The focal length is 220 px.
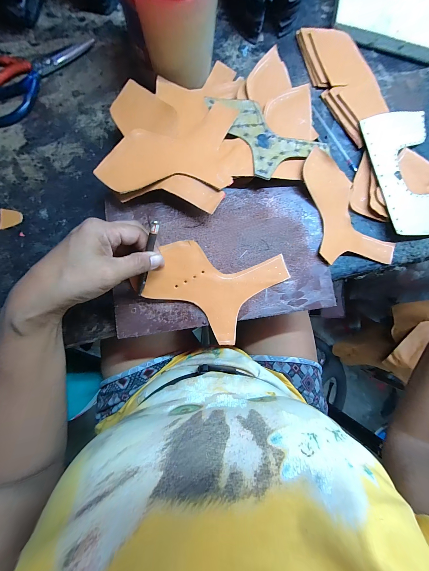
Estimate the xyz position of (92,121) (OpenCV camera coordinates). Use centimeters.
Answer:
(-17.5, -23.6, 31.8)

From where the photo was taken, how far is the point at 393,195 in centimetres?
32.6

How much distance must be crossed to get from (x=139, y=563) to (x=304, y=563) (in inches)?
3.71

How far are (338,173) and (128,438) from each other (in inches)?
15.62

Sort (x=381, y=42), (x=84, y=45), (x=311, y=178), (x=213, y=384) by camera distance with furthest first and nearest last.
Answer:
1. (x=381, y=42)
2. (x=84, y=45)
3. (x=311, y=178)
4. (x=213, y=384)

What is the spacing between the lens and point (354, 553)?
121 millimetres

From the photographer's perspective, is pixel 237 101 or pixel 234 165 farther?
pixel 237 101

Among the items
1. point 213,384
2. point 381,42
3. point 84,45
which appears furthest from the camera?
point 381,42

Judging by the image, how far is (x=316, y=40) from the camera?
1.144ft

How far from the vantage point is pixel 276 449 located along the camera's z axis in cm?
16.0

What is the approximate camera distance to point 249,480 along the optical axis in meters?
0.147

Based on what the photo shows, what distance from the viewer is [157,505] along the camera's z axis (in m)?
0.142

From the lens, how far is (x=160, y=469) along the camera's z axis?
0.154 meters

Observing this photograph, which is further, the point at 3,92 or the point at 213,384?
the point at 3,92

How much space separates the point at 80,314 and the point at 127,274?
122mm

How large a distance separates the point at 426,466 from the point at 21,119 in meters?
0.667

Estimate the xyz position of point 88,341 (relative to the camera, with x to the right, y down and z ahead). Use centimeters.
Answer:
(-16.1, 7.2, 28.4)

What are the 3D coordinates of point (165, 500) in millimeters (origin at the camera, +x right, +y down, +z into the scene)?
(-32, 140, 144)

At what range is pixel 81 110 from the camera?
0.318 metres

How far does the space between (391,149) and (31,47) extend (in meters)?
0.553

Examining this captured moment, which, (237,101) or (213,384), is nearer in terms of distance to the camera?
(213,384)

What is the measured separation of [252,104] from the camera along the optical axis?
1.012 feet

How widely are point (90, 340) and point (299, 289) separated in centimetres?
27.9
